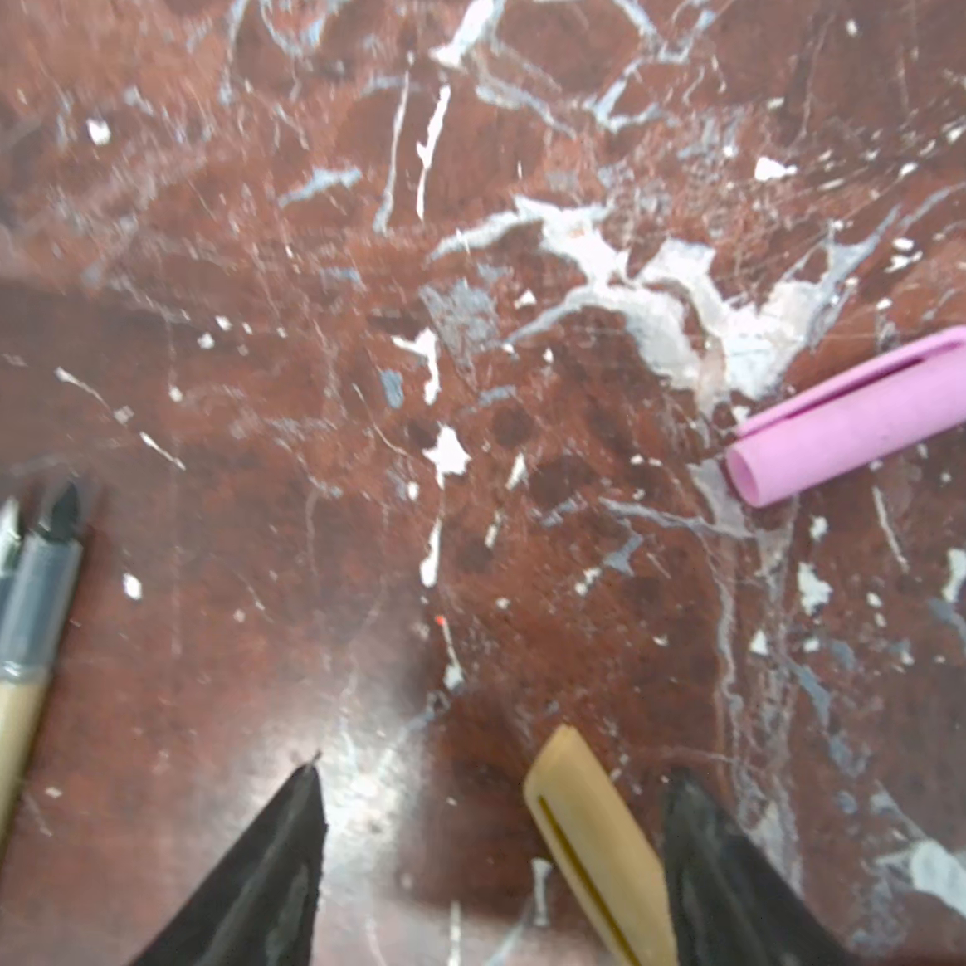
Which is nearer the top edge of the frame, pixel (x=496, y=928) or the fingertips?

the fingertips

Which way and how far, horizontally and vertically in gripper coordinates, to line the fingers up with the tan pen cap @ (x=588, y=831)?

right by 2.3 centimetres, then down by 2.6 centimetres

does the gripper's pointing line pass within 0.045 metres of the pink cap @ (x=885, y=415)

no

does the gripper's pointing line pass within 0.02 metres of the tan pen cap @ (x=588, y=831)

no

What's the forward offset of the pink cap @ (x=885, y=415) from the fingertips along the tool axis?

4.0 centimetres

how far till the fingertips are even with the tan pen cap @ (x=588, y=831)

1.0 centimetres

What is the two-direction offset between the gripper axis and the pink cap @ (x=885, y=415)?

right by 8.0 centimetres, then up by 4.8 centimetres

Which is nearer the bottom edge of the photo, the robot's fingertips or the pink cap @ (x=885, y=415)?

the robot's fingertips

